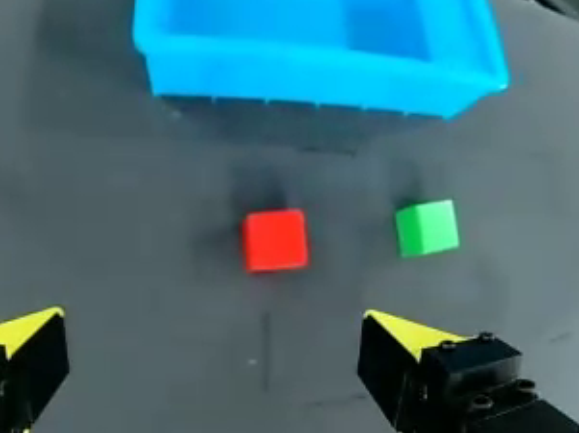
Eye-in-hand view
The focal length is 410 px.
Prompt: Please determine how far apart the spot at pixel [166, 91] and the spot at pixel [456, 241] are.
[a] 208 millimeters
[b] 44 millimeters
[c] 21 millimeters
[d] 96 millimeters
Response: [a]

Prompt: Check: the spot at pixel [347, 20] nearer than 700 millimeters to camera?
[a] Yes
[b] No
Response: [a]

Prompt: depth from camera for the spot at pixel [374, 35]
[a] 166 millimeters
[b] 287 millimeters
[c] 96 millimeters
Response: [b]

